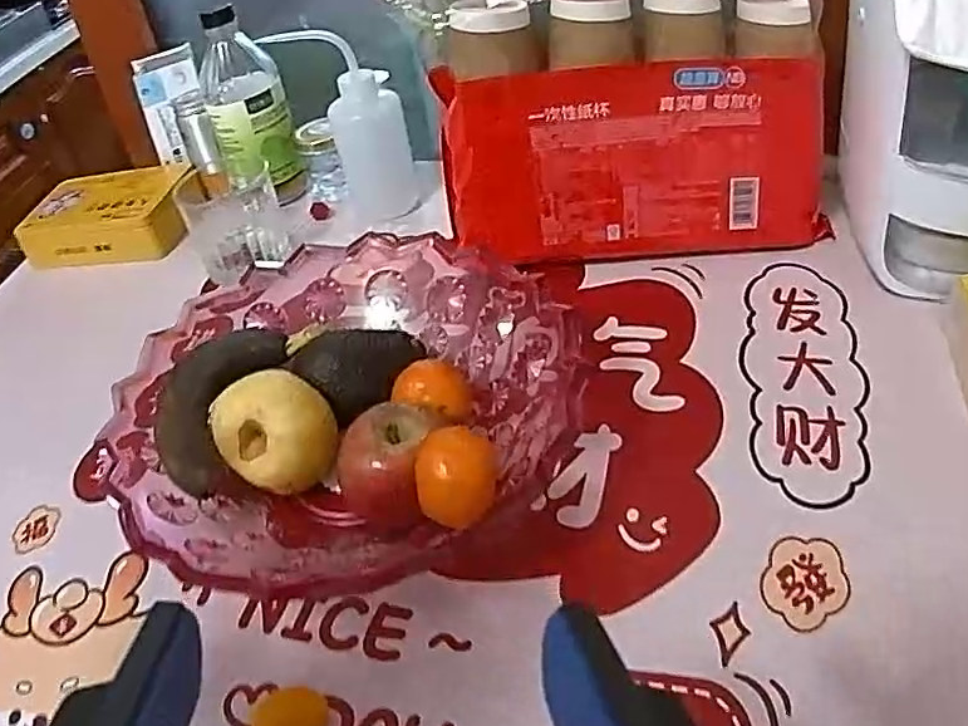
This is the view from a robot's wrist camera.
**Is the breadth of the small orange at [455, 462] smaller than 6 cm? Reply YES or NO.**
YES

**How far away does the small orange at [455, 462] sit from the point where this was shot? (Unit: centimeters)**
33.7 cm

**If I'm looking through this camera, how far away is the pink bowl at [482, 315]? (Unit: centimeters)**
46.5 cm

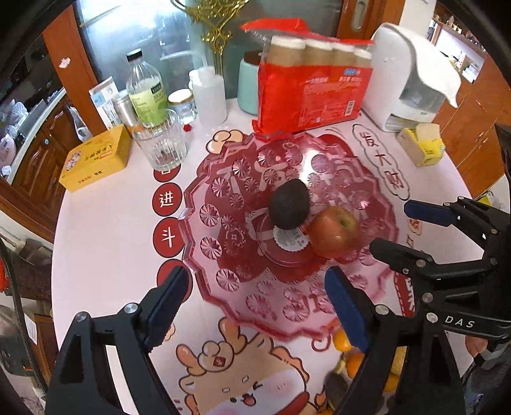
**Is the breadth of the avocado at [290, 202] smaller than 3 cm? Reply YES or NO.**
NO

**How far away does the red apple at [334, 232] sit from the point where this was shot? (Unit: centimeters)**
21.5 cm

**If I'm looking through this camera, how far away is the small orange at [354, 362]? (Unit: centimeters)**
17.6 cm

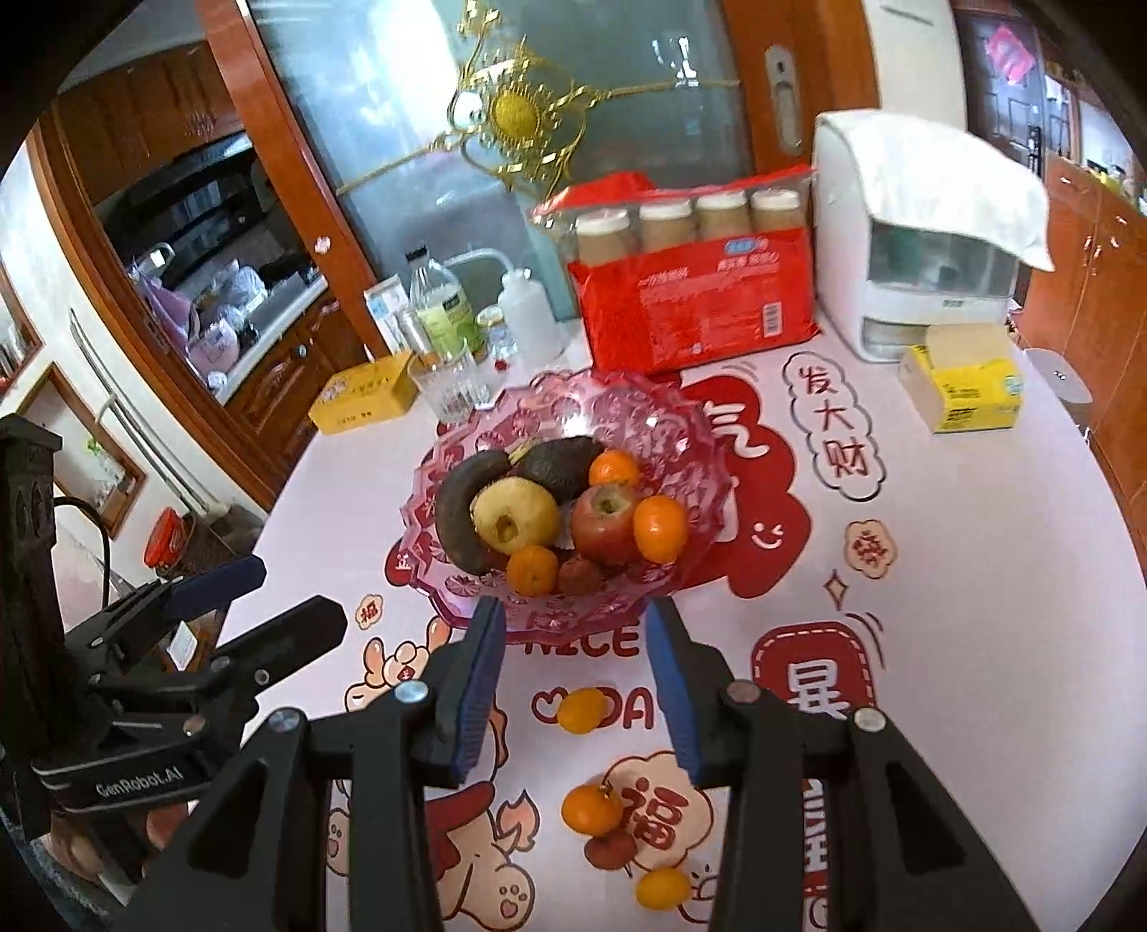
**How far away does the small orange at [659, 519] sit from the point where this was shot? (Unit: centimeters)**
28.0 cm

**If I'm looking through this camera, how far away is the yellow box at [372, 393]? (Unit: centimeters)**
56.7 cm

